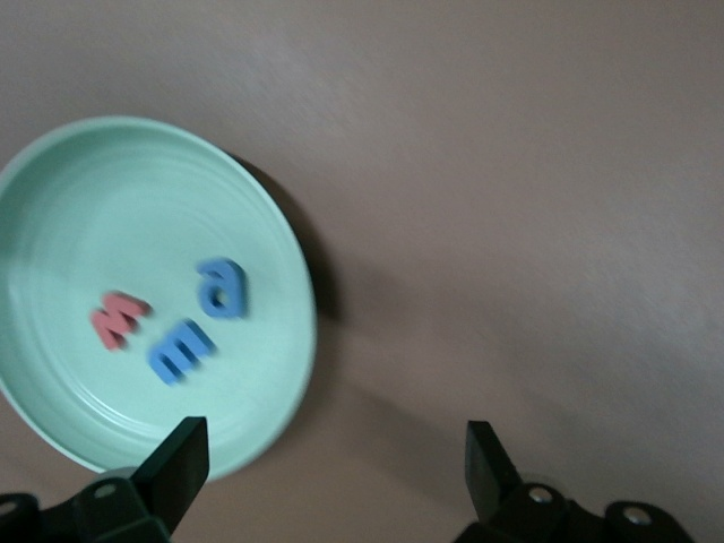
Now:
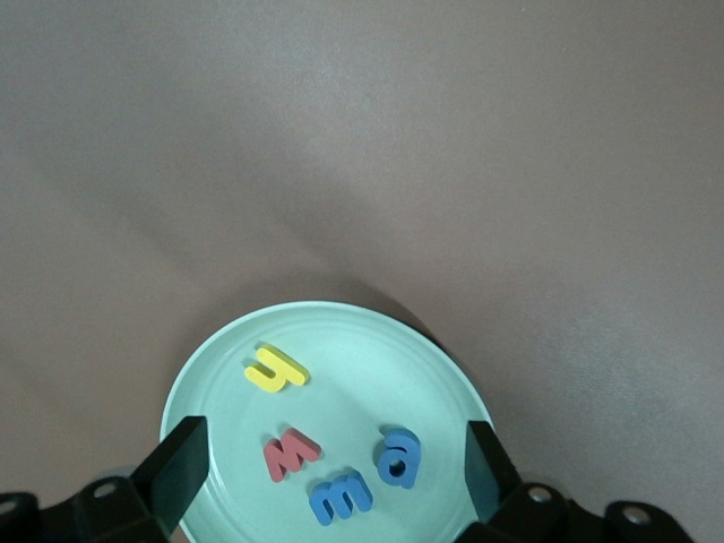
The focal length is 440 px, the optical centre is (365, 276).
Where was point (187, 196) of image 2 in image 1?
out of view
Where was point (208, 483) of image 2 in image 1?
[51, 372]
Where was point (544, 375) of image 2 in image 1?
[343, 156]
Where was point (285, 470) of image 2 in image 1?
[117, 334]
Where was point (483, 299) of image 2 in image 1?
[258, 93]
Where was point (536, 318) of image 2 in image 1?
[316, 96]
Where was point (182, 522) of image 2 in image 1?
[18, 410]
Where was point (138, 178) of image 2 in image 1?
out of view
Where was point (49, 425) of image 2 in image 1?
out of view
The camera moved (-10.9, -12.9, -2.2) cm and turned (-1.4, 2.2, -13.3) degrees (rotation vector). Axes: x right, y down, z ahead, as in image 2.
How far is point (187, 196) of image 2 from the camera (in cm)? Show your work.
Same point in image 1: out of view, so can't triangulate
Depth by eye ≈ 26.6 cm
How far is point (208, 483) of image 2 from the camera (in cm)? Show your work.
Same point in image 1: (51, 372)
Lens distortion: small
Without the rotation = (51, 372) rotated by (1.4, -2.2, 13.3) degrees = (13, 285)
Parallax in y = 285 − 483 = -198 px
Pixels from centre = 285 − 276 = 9 px
Depth = (focal length × move down − pixels from centre × move ahead) ÷ parallax = (440 × (-12.9) − 9 × (-2.2)) ÷ (-198) = (-5676 − (-19.8)) ÷ (-198) = -5656.2 ÷ (-198) = 28.6 cm
